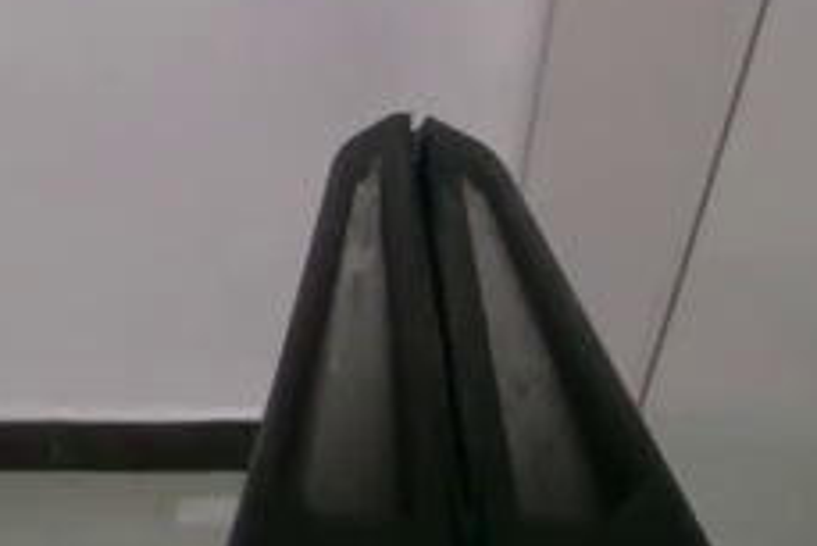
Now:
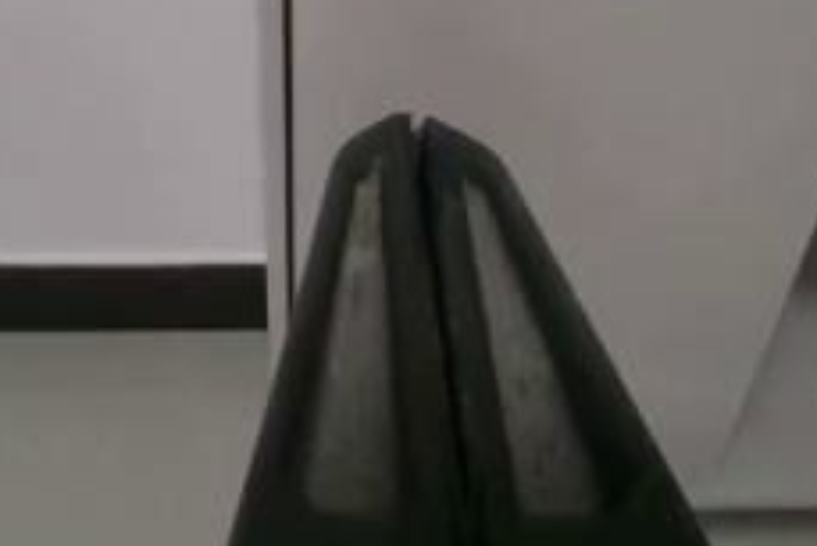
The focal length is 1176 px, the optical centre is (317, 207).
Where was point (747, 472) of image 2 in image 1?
out of view
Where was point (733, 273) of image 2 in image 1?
out of view
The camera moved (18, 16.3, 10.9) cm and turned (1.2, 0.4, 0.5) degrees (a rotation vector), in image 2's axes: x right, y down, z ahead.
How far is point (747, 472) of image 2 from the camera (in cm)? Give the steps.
Match in image 1: out of view, so can't triangulate
Depth ≈ 72.4 cm
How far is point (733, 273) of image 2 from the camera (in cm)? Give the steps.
Match in image 1: out of view, so can't triangulate
Depth ≈ 56.7 cm
